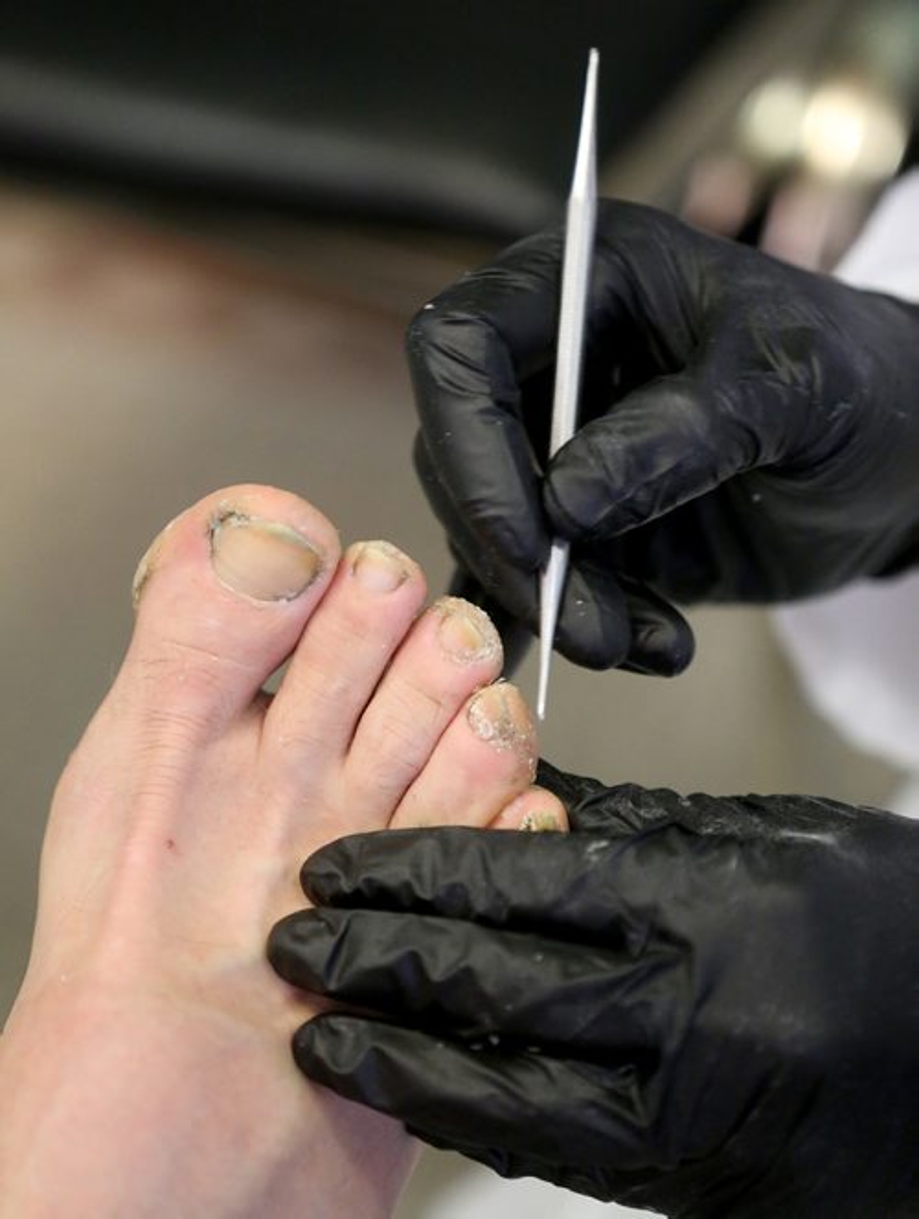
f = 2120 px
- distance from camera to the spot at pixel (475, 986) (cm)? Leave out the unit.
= 34.9
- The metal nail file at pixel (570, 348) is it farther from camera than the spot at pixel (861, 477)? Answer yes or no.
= no
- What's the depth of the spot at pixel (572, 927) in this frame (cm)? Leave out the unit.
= 35.5
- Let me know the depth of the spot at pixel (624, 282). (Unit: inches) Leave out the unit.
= 16.5
